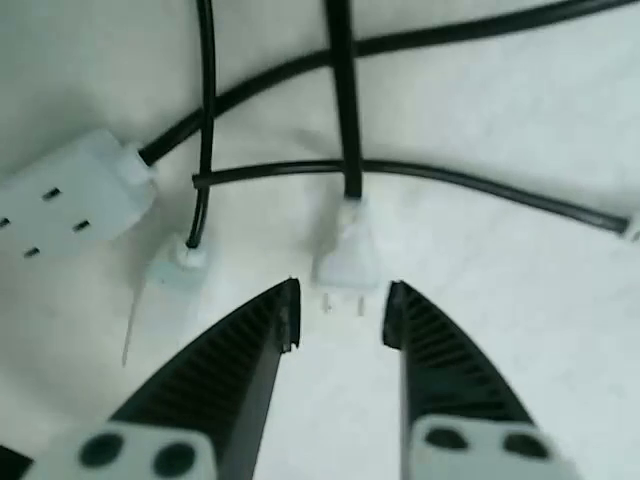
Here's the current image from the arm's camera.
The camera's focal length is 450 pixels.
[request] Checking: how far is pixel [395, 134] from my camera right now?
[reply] approximately 13.3 centimetres
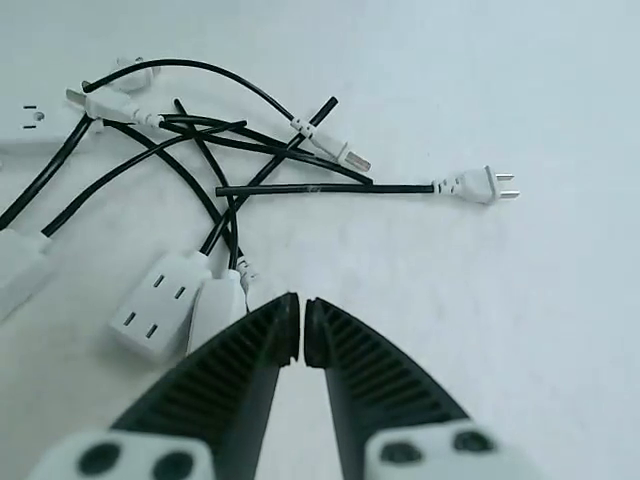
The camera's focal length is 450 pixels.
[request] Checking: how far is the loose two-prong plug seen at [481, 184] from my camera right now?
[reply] approximately 27.4 centimetres
